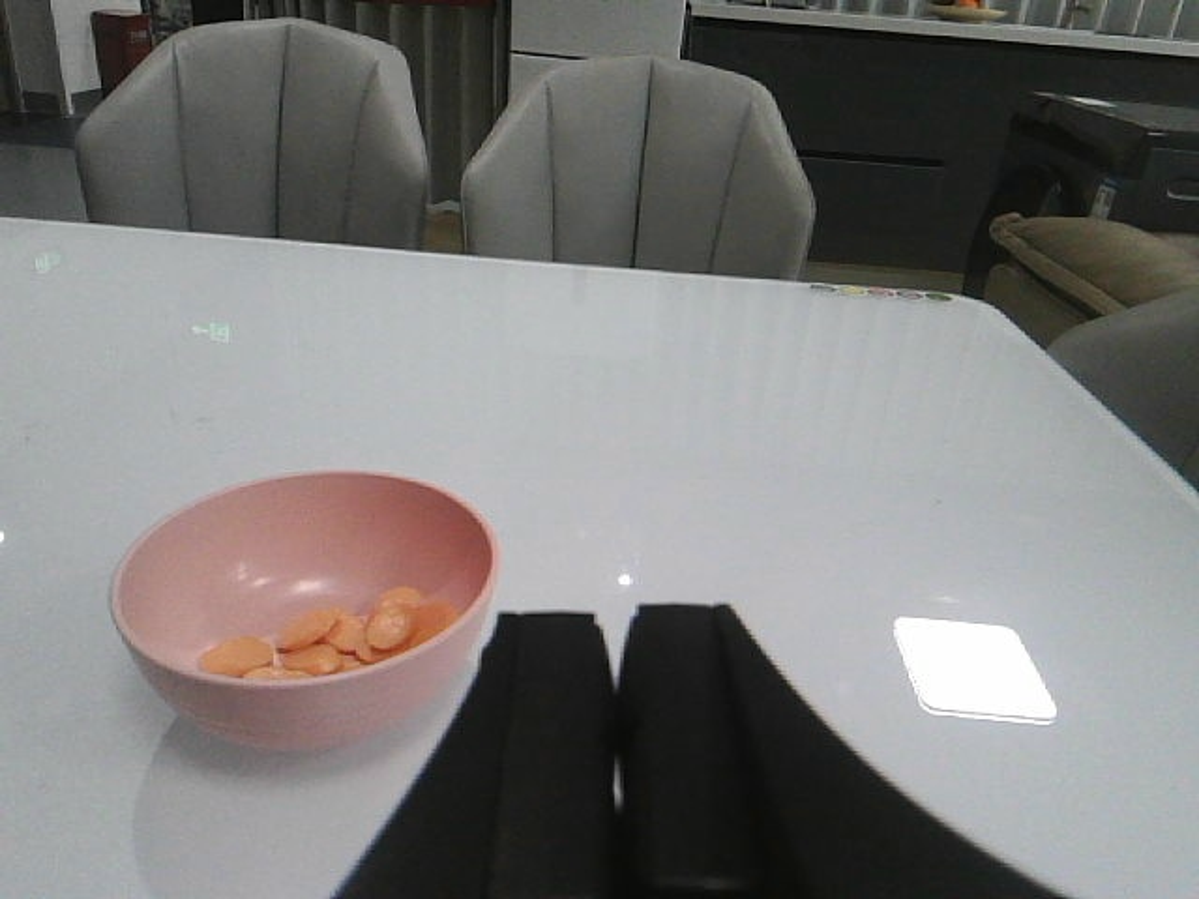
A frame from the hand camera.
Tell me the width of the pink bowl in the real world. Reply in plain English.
Roughly 12.3 cm.

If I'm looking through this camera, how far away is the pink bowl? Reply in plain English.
38.7 cm or so.

